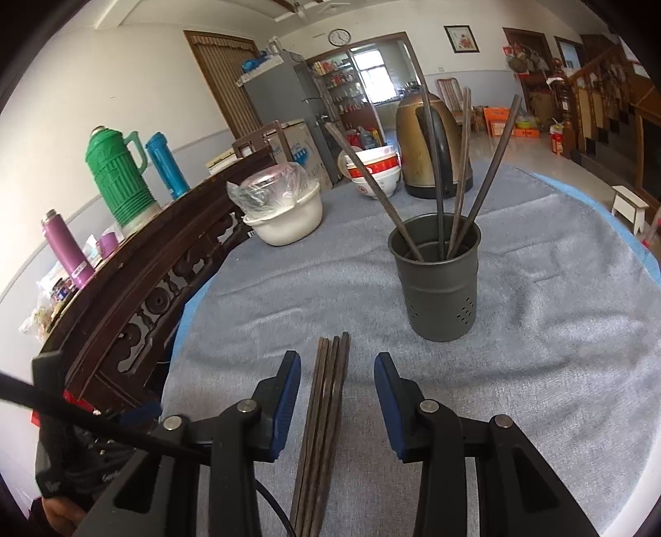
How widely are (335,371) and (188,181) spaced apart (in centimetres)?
195.7

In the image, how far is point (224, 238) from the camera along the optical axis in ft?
2.193

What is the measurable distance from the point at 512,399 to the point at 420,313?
115mm

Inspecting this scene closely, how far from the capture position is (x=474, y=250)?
0.547 feet

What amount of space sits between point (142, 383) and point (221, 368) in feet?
0.826

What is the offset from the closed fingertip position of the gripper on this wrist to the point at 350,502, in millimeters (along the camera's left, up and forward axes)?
(-12, -128, 18)

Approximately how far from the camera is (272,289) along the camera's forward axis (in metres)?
0.411

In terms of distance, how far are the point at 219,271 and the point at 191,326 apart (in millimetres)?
164

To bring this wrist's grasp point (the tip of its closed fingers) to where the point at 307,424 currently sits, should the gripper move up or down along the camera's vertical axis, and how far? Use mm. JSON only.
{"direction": "down", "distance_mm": 87}

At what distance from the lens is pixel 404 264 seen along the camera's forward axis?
0.617 ft

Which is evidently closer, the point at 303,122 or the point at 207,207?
the point at 207,207

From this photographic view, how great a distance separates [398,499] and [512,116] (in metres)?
0.298

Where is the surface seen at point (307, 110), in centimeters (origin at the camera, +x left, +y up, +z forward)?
(29.1, 198.3, 225.6)

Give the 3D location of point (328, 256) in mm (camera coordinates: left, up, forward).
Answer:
(10, 58, 424)

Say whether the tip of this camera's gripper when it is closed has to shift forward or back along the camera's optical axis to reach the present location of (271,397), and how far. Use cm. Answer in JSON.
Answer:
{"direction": "back", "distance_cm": 4.5}

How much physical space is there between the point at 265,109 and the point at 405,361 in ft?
10.167

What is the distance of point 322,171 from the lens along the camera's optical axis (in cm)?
239.9

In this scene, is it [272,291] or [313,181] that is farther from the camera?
[313,181]

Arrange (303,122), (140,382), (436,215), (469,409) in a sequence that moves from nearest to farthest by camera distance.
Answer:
(469,409) → (436,215) → (140,382) → (303,122)

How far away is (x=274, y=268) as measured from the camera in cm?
46.5

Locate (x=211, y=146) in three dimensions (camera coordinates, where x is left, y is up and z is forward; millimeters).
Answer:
(1084, 1279, 1785)

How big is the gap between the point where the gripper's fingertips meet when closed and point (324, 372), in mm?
133

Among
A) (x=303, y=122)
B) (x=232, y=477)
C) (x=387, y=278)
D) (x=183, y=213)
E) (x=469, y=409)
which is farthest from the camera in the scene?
(x=303, y=122)

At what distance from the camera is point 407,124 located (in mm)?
390

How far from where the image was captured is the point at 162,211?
1.472 feet

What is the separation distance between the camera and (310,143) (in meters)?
2.207

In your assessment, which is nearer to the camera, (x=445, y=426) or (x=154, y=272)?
(x=445, y=426)
